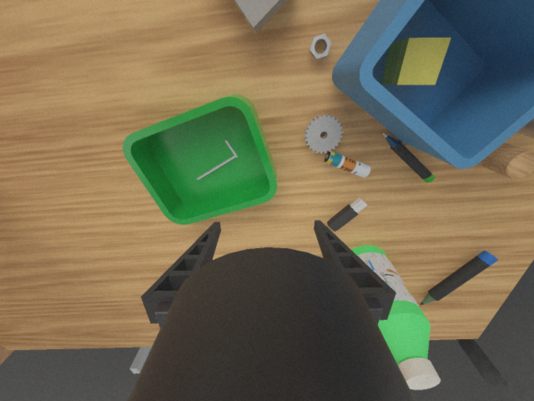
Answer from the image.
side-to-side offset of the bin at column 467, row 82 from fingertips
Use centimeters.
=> About 18.9cm right.
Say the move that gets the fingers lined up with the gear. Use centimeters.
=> I'd say 5.5cm right and 6.2cm up.
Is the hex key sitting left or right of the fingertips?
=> Looks like left.
